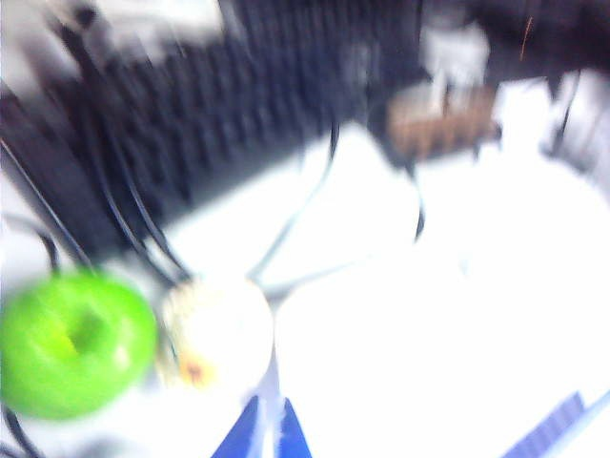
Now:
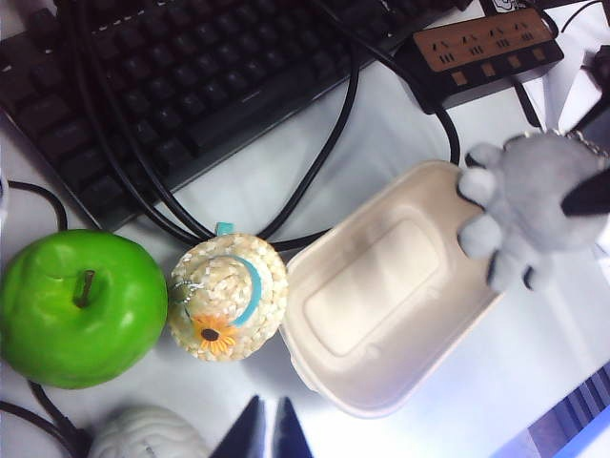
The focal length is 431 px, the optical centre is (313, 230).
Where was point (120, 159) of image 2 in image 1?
[117, 200]
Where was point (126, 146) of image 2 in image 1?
[123, 188]
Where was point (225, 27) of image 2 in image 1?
[221, 83]
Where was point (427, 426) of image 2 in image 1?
out of view
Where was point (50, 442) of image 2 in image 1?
out of view
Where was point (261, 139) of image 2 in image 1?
[246, 186]
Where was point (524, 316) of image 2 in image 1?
[478, 362]
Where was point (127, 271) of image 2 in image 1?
[123, 310]
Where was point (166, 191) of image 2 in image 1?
[157, 229]
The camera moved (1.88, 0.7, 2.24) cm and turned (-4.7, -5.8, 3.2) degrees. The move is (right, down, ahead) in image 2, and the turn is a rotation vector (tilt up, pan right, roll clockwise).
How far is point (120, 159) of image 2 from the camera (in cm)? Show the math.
Same point in image 1: (117, 200)
Lens distortion: small
Corrected for the turn = (117, 200) rotated by (4.7, 5.8, -3.2) degrees = (164, 176)
Parallax in x = 164 - 120 = 44 px
Pixels from centre = 164 - 313 = -149 px
Depth = (focal length · move right - pixels from centre · move ahead) / parallax = (431 · 1.88 - (-149) · 2.24) / 44 = (810.28 - (-333.76)) / 44 = 1144.04 / 44 = 26.0 cm
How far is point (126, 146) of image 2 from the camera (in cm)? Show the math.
Same point in image 1: (123, 188)
Lens distortion: small
Corrected for the turn = (123, 188) rotated by (4.7, 5.8, -3.2) degrees = (168, 163)
Parallax in x = 168 - 126 = 42 px
Pixels from centre = 168 - 313 = -145 px
Depth = (focal length · move right - pixels from centre · move ahead) / parallax = (431 · 1.88 - (-145) · 2.24) / 42 = (810.28 - (-324.8)) / 42 = 1135.08 / 42 = 27.0 cm
